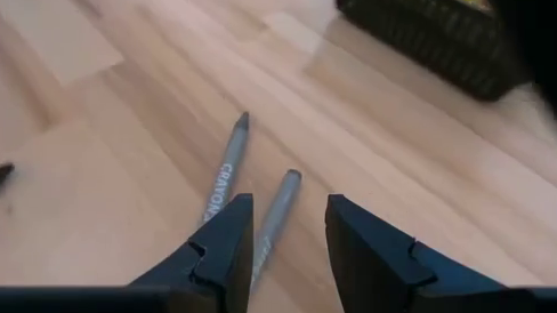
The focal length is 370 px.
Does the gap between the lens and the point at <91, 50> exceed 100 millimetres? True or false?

true

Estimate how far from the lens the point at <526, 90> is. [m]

0.246 metres

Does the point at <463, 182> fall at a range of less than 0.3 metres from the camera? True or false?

true

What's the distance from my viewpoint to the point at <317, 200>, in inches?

7.1 inches

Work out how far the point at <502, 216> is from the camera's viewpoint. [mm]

187 millimetres

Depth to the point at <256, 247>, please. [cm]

16.2 centimetres

